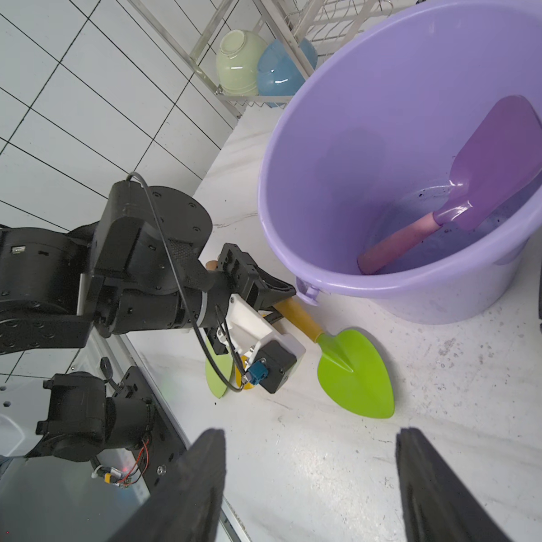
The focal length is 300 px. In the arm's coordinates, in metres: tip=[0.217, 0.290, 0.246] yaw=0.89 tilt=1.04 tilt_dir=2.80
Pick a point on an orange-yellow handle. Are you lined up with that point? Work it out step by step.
Orange-yellow handle: pixel (292, 309)
Going straight down, the gripper lands at: (440, 445)
Gap right in the image: about -0.130 m
Gap up in the image: about 0.127 m
Image right, in the arm's axes = (cos(yaw), sin(yaw)) = (cos(0.89), sin(0.89)) = (0.629, 0.777)
Image up, in the arm's axes = (-sin(yaw), cos(yaw)) = (-0.777, 0.629)
Move = gap right * image right + gap up * image up = -0.130 * (0.629, 0.777) + 0.127 * (-0.777, 0.629) = (-0.180, -0.021) m
New position = tip + move = (0.217, 0.290) + (-0.180, -0.021) = (0.037, 0.269) m
Distance to move = sqrt((-0.180)^2 + (-0.021)^2) = 0.181 m
Lined up (within 0.02 m)? 0.181 >= 0.02, so no
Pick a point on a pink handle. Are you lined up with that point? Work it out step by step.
Pink handle: pixel (391, 249)
Going straight down, the gripper lands at: (440, 445)
Gap right in the image: about -0.011 m
Gap up in the image: about 0.169 m
Image right, in the arm's axes = (cos(yaw), sin(yaw)) = (cos(0.89), sin(0.89)) = (0.629, 0.777)
Image up, in the arm's axes = (-sin(yaw), cos(yaw)) = (-0.777, 0.629)
Move = gap right * image right + gap up * image up = -0.011 * (0.629, 0.777) + 0.169 * (-0.777, 0.629) = (-0.138, 0.098) m
New position = tip + move = (0.217, 0.290) + (-0.138, 0.098) = (0.079, 0.388) m
Distance to move = sqrt((-0.138)^2 + 0.098^2) = 0.169 m
Lined up (within 0.02 m)? 0.169 >= 0.02, so no
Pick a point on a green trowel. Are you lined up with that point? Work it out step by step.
Green trowel: pixel (352, 369)
Going straight down, the gripper lands at: (440, 445)
Gap right in the image: about -0.076 m
Gap up in the image: about 0.066 m
Image right, in the arm's axes = (cos(yaw), sin(yaw)) = (cos(0.89), sin(0.89)) = (0.629, 0.777)
Image up, in the arm's axes = (-sin(yaw), cos(yaw)) = (-0.777, 0.629)
Move = gap right * image right + gap up * image up = -0.076 * (0.629, 0.777) + 0.066 * (-0.777, 0.629) = (-0.099, -0.018) m
New position = tip + move = (0.217, 0.290) + (-0.099, -0.018) = (0.118, 0.272) m
Distance to move = sqrt((-0.099)^2 + (-0.018)^2) = 0.101 m
Lined up (within 0.02 m)? 0.101 >= 0.02, so no
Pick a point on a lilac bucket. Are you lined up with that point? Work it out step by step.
Lilac bucket: pixel (373, 130)
Going straight down, the gripper lands at: (440, 445)
Gap right in the image: about 0.002 m
Gap up in the image: about 0.260 m
Image right, in the arm's axes = (cos(yaw), sin(yaw)) = (cos(0.89), sin(0.89)) = (0.629, 0.777)
Image up, in the arm's axes = (-sin(yaw), cos(yaw)) = (-0.777, 0.629)
Move = gap right * image right + gap up * image up = 0.002 * (0.629, 0.777) + 0.260 * (-0.777, 0.629) = (-0.201, 0.165) m
New position = tip + move = (0.217, 0.290) + (-0.201, 0.165) = (0.016, 0.455) m
Distance to move = sqrt((-0.201)^2 + 0.165^2) = 0.260 m
Lined up (within 0.02 m)? 0.260 >= 0.02, so no
